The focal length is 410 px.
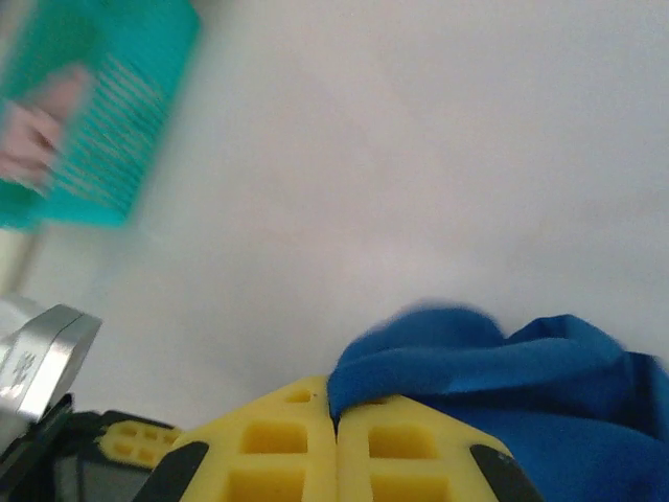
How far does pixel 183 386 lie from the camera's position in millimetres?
369

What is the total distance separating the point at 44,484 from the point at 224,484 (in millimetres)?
192

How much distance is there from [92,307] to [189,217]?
0.173m

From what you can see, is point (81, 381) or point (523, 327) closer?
point (523, 327)

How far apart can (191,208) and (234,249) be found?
8.5 cm

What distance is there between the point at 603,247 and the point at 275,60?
34.8 centimetres

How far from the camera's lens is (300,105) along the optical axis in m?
0.388

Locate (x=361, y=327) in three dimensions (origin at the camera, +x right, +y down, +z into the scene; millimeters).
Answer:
(21, 55, 297)

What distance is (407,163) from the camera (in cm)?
31.4

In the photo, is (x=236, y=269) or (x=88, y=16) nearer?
(x=236, y=269)

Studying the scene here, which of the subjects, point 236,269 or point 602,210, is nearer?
point 602,210

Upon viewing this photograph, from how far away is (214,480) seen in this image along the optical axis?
0.055 meters

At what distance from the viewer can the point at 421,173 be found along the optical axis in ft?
1.003

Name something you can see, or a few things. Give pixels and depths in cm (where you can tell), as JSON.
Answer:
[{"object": "teal basket", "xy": [105, 115], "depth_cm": 41.6}, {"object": "blue t-shirt", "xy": [491, 366]}]

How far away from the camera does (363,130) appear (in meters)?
0.343

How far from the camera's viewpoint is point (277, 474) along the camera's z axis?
59mm

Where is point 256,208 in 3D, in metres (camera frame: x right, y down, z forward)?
(-0.070, -0.039, 0.382)

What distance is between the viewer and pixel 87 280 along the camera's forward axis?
49.4cm
